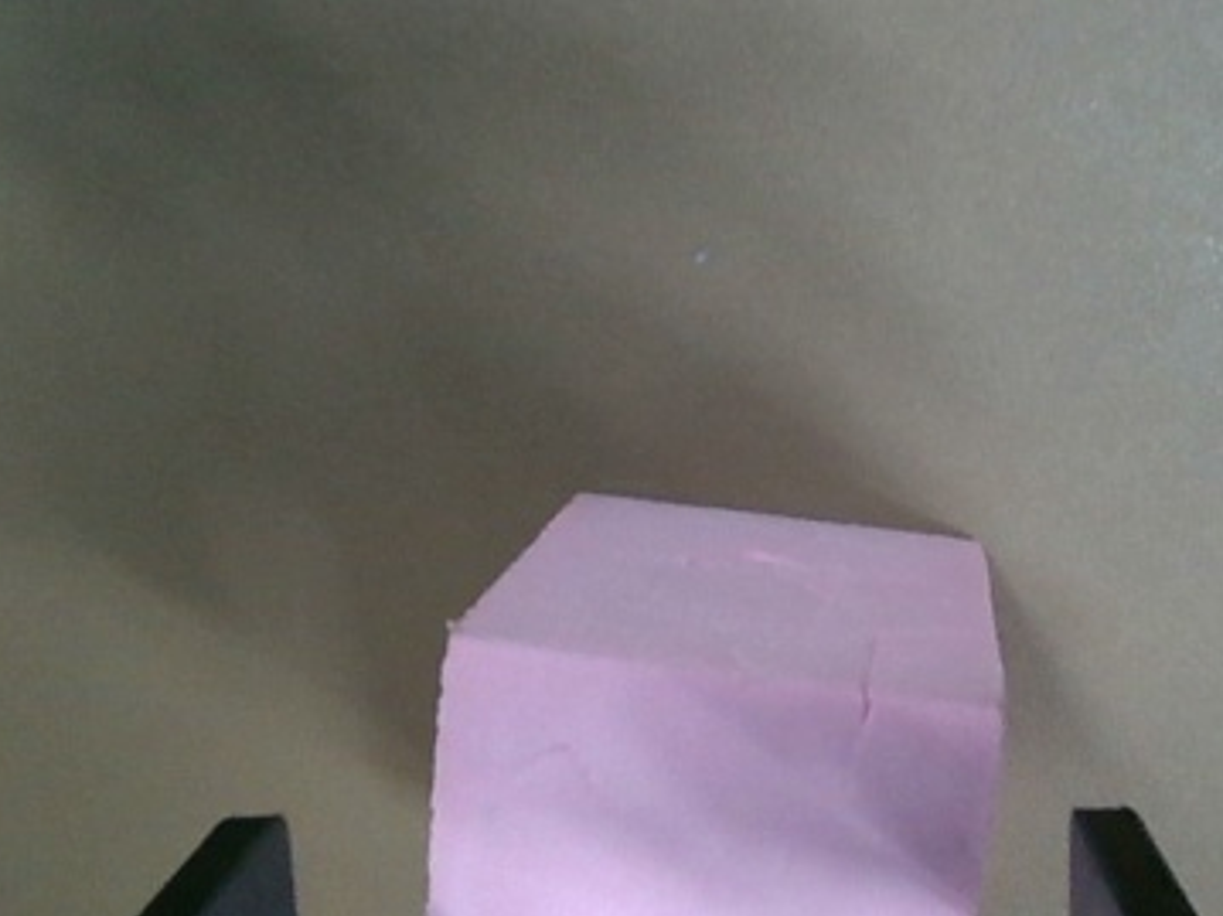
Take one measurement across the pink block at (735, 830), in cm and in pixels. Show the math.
Actual size ≈ 6.2 cm
Endpoints: (433, 795), (981, 859)
Size in the image = √((981 − 433)² + (859 − 795)²) = 552 px
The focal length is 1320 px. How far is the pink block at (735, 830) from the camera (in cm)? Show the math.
Distance = focal length × actual size / size in the image = 1320 × 6.2 / 552 = 14.8 cm
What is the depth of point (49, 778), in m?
0.221
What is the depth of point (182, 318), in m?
0.205
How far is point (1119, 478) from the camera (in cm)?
19.7
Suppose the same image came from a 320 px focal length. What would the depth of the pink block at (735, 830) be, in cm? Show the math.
Distance = focal length × actual size / size in the image = 320 × 6.2 / 552 = 3.6 cm
